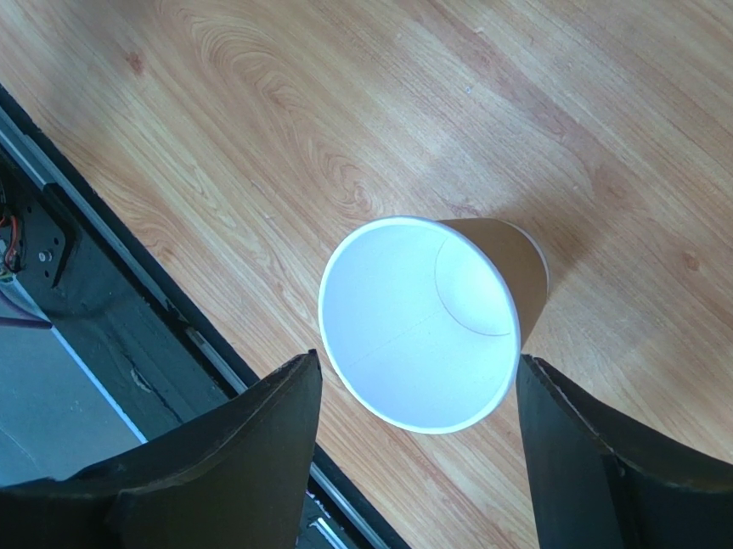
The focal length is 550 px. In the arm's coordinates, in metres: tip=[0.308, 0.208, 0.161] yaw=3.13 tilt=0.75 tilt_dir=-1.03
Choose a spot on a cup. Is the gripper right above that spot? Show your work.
Cup: at (435, 285)
Going straight down, the gripper lands at: (531, 281)
Offset right in the picture ≈ -0.061 m
Offset up in the picture ≈ -0.014 m
Picture right, in the arm's axes = (cos(yaw), sin(yaw)) = (cos(3.13), sin(3.13)) = (-1.000, 0.012)
Picture up, in the arm's axes = (-sin(yaw), cos(yaw)) = (-0.012, -1.000)
Move = offset right · picture right + offset up · picture up = -0.061 · (-1.000, 0.012) + (-0.014) · (-0.012, -1.000) = (0.061, 0.013) m
Target = tip + move = (0.308, 0.208) + (0.061, 0.013) = (0.369, 0.221) m
Distance to move = √(0.061² + 0.013²) = 0.062 m
Lined up (within 0.02 m)? 0.062 ≥ 0.02, so no
